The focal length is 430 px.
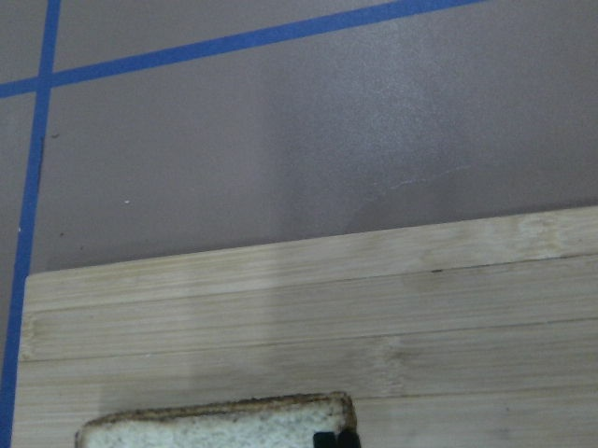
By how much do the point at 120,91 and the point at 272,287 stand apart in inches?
6.15

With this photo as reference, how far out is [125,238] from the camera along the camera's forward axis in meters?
0.227

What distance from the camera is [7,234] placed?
0.806ft

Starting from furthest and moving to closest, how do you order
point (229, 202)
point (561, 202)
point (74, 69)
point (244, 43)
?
point (74, 69) > point (244, 43) > point (229, 202) > point (561, 202)

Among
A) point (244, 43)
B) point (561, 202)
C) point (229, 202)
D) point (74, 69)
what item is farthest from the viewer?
point (74, 69)

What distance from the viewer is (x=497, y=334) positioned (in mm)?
162

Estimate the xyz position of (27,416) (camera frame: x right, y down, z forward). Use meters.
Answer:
(-0.124, 0.088, 0.195)

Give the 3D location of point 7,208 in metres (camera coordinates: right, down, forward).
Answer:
(-0.170, -0.008, 0.250)

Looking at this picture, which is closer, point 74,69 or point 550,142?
point 550,142

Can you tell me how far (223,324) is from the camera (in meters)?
0.187

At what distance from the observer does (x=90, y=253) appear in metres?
0.230

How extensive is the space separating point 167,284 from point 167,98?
110 mm

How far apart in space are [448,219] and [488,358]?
61 mm

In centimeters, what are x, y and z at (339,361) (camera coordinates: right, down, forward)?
(1.6, 5.6, 17.3)

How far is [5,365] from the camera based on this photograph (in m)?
0.224

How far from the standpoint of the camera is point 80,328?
0.200 m

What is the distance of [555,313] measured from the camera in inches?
6.25

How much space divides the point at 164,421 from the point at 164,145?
14.1cm

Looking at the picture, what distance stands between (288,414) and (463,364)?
68 mm

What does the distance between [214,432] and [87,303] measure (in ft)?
0.297

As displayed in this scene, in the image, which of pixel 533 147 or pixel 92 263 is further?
pixel 92 263

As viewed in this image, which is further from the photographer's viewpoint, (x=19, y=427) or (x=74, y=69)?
(x=74, y=69)

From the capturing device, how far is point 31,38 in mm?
281
